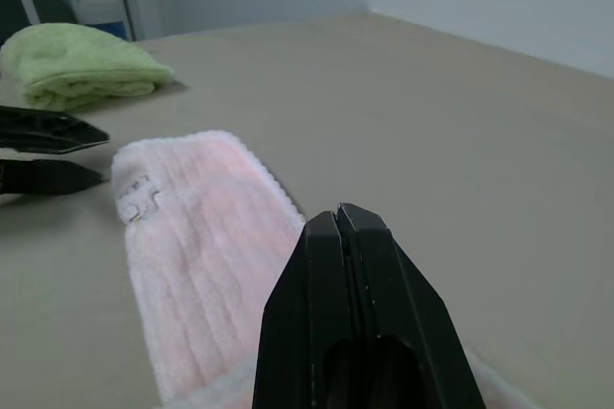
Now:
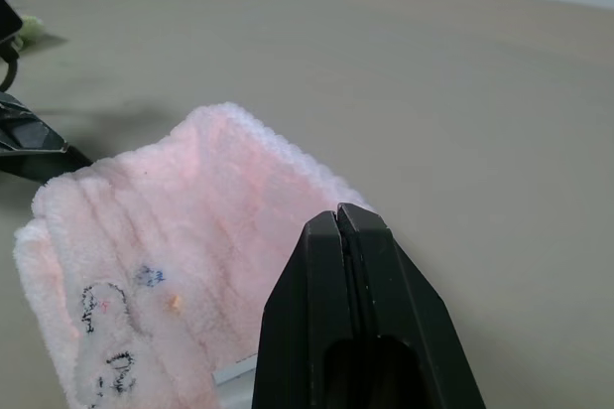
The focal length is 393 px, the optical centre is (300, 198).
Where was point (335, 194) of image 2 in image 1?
hidden
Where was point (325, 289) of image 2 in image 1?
on the gripper
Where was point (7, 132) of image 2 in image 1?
moved
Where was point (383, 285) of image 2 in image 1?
on the gripper
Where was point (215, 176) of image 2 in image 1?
hidden
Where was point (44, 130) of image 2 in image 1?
moved
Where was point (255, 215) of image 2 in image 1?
hidden
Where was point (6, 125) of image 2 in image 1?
moved
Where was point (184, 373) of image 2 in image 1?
out of view
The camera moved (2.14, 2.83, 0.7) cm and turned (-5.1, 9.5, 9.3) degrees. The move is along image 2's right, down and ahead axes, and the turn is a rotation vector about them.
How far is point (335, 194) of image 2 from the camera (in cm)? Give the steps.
Same point in image 1: hidden, so can't triangulate
Estimated depth ≈ 16.1 cm
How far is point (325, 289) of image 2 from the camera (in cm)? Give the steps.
Same point in image 1: it moves with the camera, so can't triangulate
Estimated depth ≈ 6.4 cm
